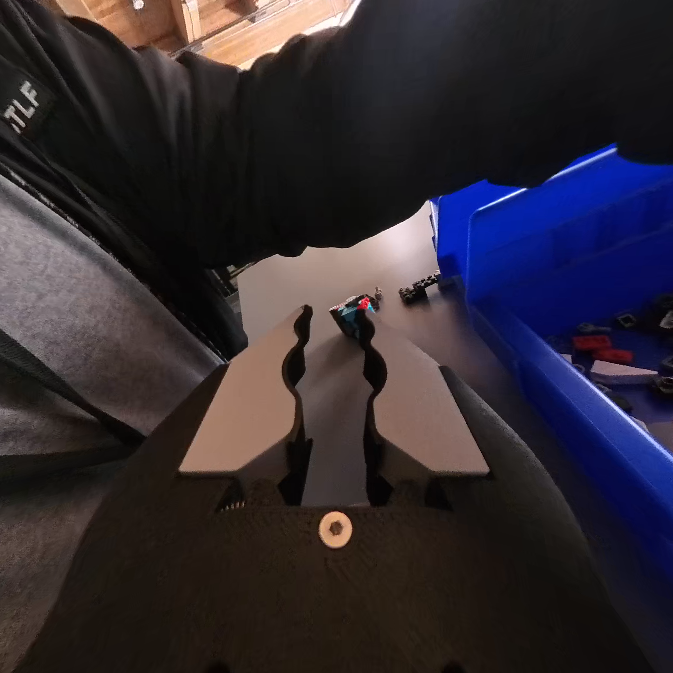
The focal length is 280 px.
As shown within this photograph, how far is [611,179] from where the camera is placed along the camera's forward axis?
151mm

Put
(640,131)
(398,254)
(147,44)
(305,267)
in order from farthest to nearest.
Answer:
(147,44) → (305,267) → (398,254) → (640,131)

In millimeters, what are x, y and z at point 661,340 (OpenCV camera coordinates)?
(188, 2, 163)

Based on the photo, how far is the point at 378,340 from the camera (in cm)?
10.8

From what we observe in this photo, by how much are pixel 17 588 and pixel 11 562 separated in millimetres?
12

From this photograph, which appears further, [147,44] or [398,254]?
[147,44]

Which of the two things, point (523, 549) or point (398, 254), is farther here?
point (398, 254)

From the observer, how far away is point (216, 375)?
0.090 m

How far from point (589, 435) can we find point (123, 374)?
26.3 centimetres

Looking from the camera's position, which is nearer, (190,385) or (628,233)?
(628,233)

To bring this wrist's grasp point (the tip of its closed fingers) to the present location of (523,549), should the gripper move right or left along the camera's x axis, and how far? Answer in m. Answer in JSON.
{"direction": "right", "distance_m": 0.036}

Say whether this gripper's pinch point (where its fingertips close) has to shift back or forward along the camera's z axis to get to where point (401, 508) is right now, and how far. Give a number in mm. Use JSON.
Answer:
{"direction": "back", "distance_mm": 98}

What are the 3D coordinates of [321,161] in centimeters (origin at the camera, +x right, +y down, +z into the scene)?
(-0.8, -9.3, 15.0)

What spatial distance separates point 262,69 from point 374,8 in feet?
0.276

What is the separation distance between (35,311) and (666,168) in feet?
1.163

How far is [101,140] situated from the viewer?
19.8cm

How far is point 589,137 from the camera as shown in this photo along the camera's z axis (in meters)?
0.091

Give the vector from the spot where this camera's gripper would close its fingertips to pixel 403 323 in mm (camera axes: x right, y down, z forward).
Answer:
(71, 1, 139)

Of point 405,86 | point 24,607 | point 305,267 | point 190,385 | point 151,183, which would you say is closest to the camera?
point 405,86

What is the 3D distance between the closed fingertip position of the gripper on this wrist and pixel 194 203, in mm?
153

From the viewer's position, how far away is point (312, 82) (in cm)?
13.2

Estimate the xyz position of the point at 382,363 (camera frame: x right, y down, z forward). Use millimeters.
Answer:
(16, 9, 97)

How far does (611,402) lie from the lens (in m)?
0.106

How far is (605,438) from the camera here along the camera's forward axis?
97 mm

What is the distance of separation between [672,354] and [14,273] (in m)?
0.370

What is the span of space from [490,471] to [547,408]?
0.096 metres

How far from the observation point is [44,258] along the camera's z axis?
17.6 cm
